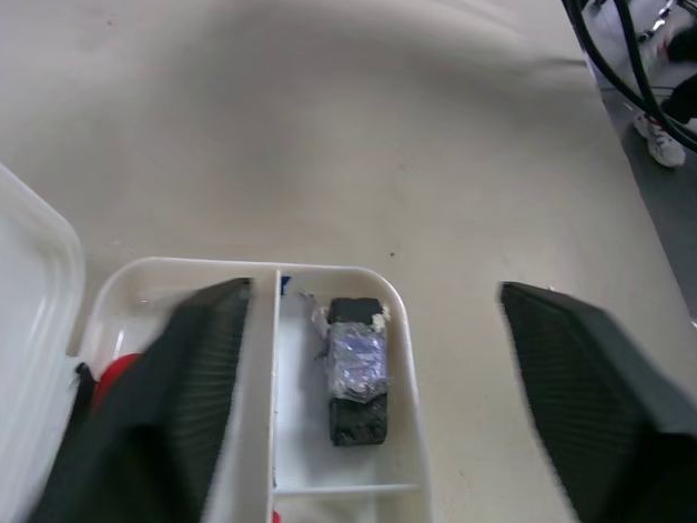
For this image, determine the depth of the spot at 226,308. 86 millimetres
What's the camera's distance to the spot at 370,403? 135 millimetres
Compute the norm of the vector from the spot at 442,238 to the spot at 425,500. 95 millimetres
